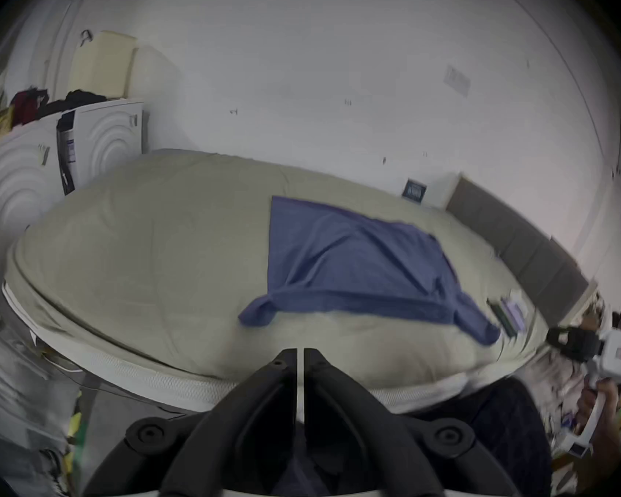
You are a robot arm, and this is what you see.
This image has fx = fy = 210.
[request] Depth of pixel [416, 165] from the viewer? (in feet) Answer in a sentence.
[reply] Relative to the camera, pixel [416, 165] sits at a depth of 4.1 feet.
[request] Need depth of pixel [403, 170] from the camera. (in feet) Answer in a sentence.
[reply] Pixel [403, 170] lies at roughly 4.1 feet from the camera.
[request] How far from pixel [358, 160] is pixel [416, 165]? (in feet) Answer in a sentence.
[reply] distance from pixel [416, 165] to pixel [358, 160] is roughly 1.4 feet
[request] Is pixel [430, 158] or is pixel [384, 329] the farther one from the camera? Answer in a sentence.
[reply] In terms of distance to the camera, between pixel [430, 158] and pixel [384, 329] the larger belongs to pixel [430, 158].
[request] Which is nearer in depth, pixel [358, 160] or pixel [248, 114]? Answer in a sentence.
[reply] Comparing pixel [358, 160] with pixel [248, 114], the nearer to the camera is pixel [248, 114].
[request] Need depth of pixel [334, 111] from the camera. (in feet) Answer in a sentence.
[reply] Measured from the camera, pixel [334, 111] is 3.5 feet away.
